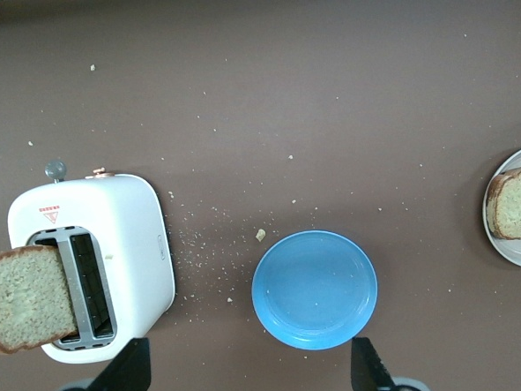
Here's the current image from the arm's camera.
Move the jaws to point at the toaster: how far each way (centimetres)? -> 18.5 centimeters to the left and 3.9 centimeters up
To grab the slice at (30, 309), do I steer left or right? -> left
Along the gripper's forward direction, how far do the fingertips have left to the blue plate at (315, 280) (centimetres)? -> 38.6 centimeters
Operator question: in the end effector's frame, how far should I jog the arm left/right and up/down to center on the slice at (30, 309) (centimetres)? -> 24.7 centimeters to the left and 5.3 centimeters down
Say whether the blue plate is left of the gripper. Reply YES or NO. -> NO
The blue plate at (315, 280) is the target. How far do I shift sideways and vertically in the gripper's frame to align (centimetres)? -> 7.7 centimeters to the right and 7.6 centimeters down
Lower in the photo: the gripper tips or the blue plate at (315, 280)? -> the gripper tips
